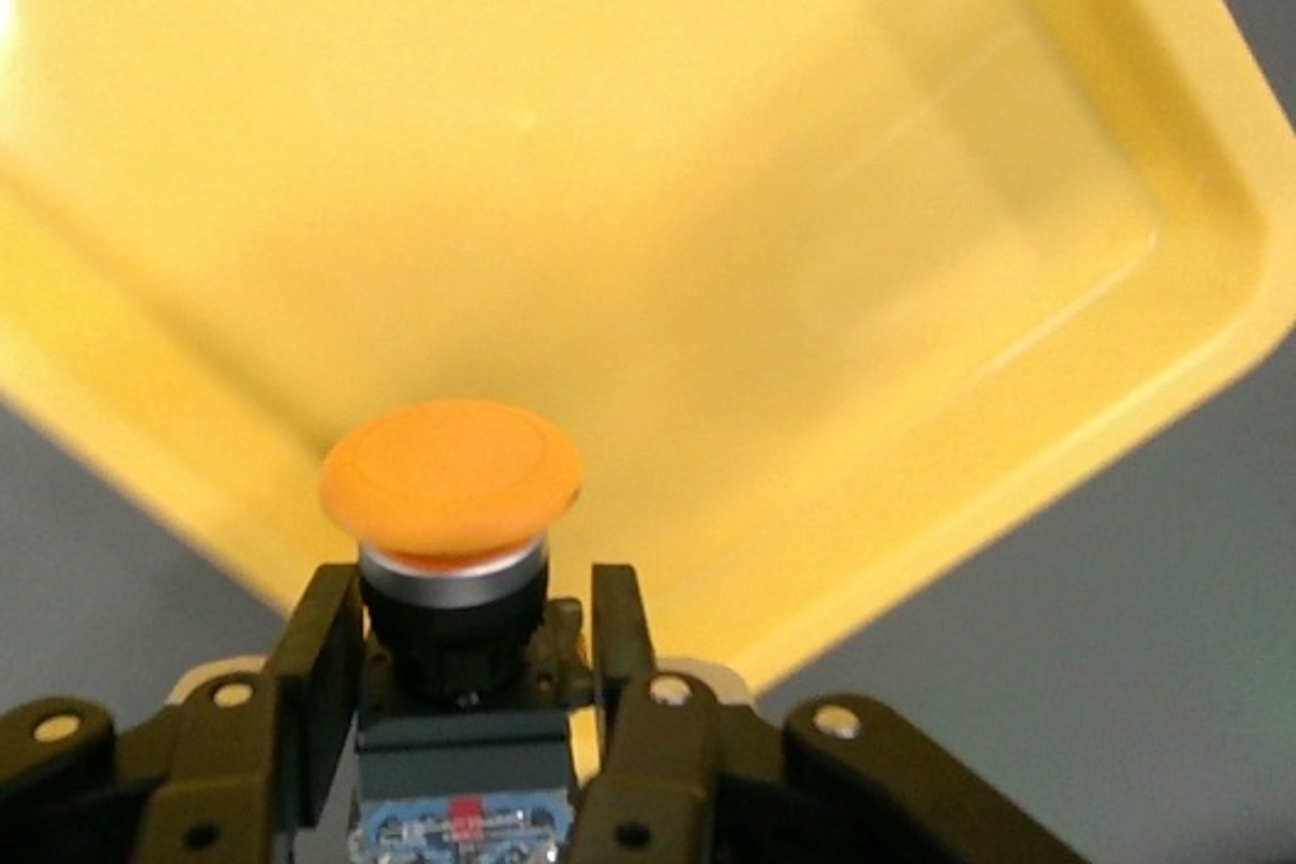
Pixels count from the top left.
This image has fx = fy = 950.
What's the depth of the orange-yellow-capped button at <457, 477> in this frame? It's about 133 mm away.
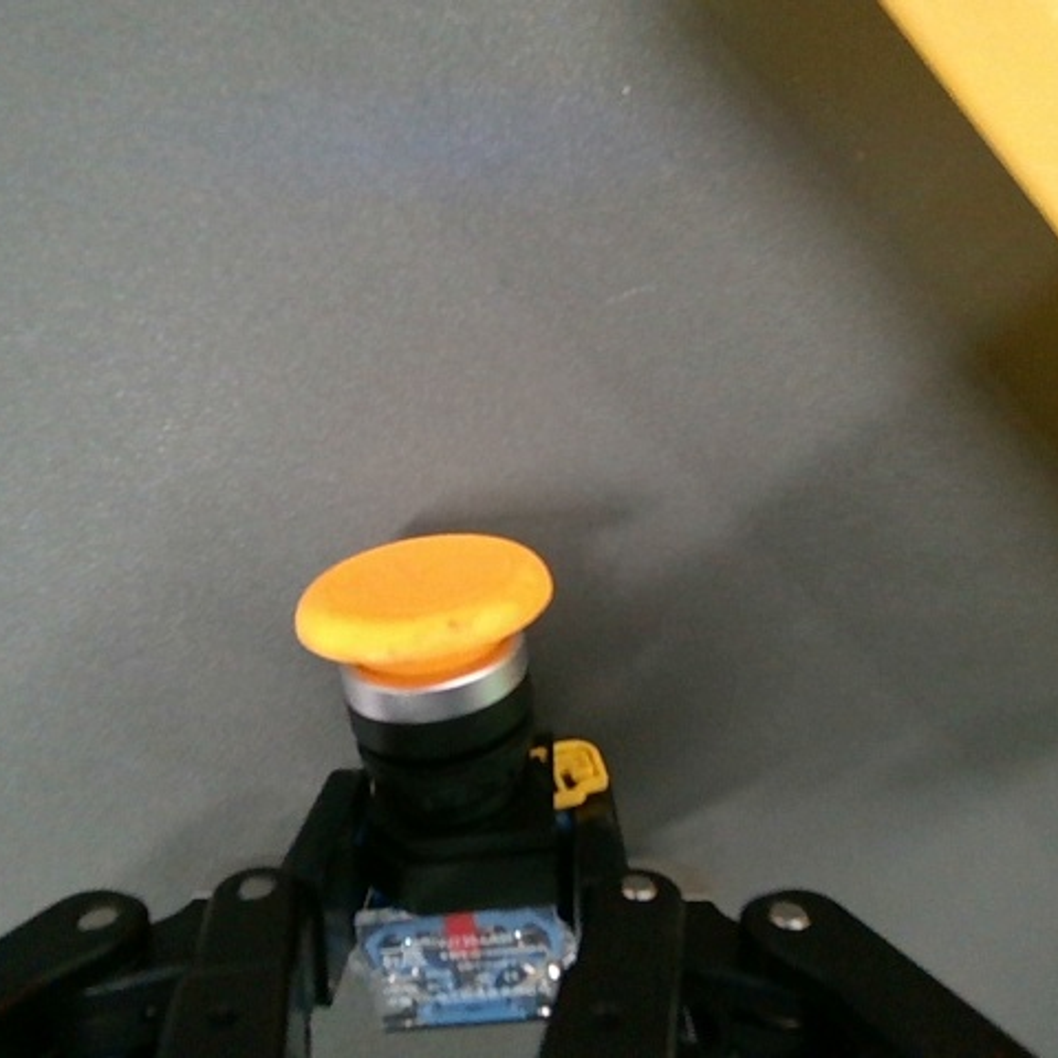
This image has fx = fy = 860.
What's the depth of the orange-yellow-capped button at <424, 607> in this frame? It's about 125 mm away.
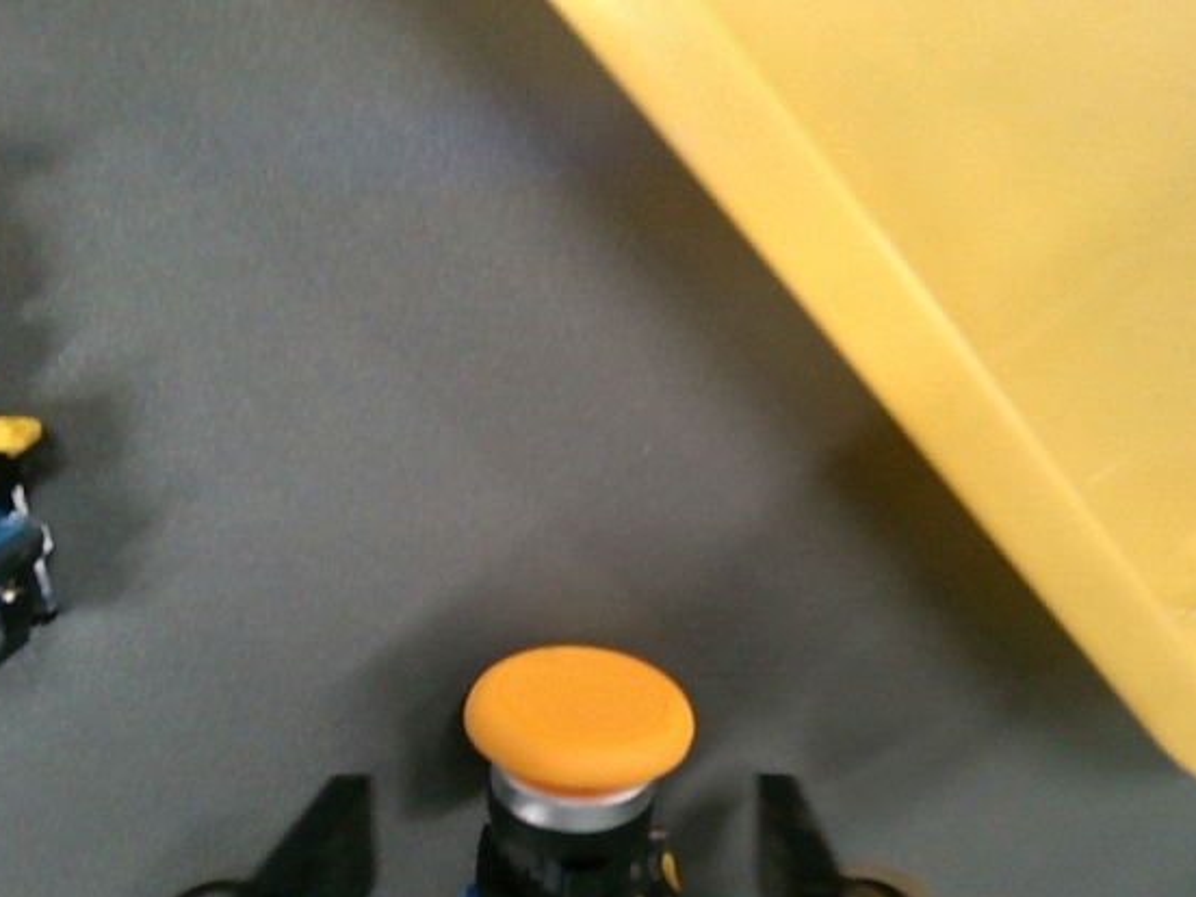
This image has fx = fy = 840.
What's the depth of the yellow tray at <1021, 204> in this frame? It's about 146 mm away.
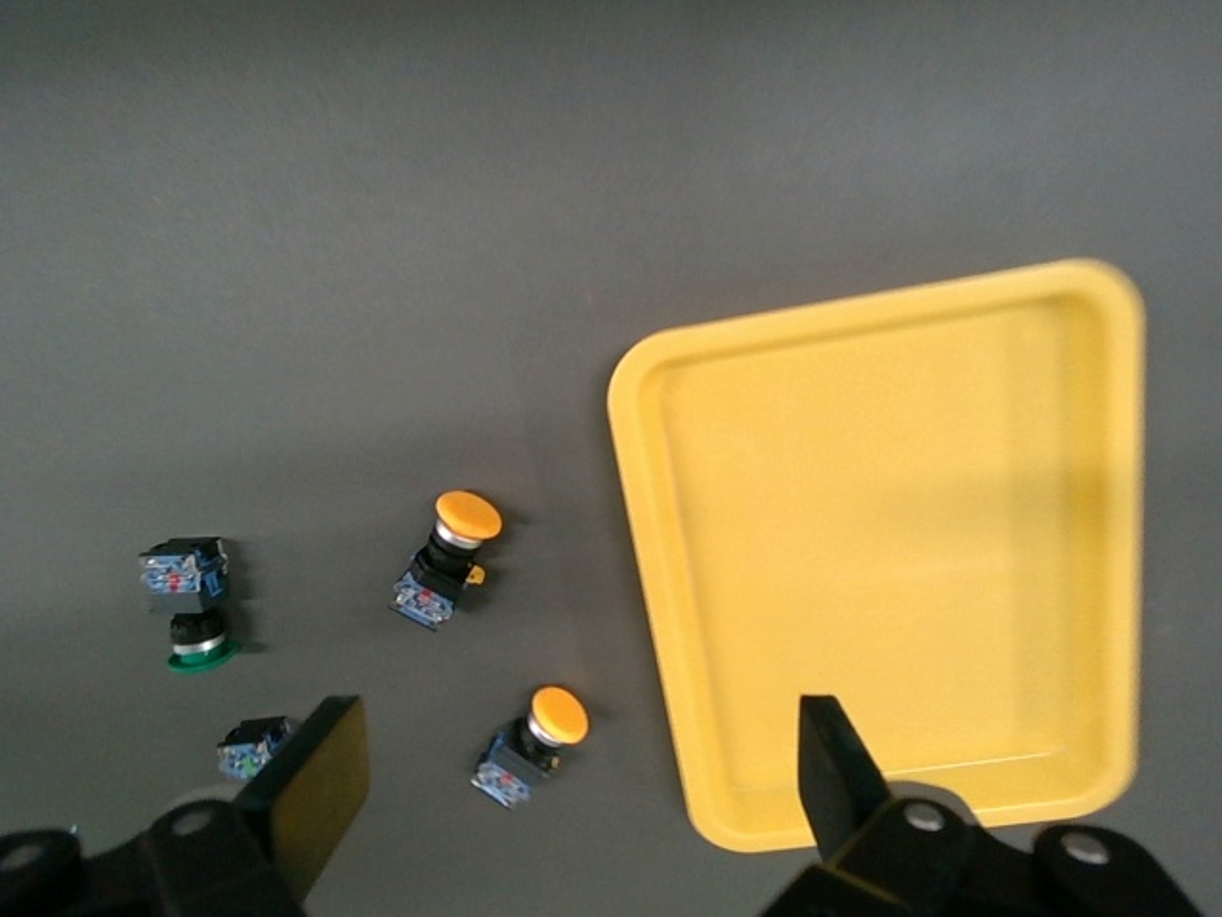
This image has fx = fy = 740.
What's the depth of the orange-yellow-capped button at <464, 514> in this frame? It's about 416 mm away.
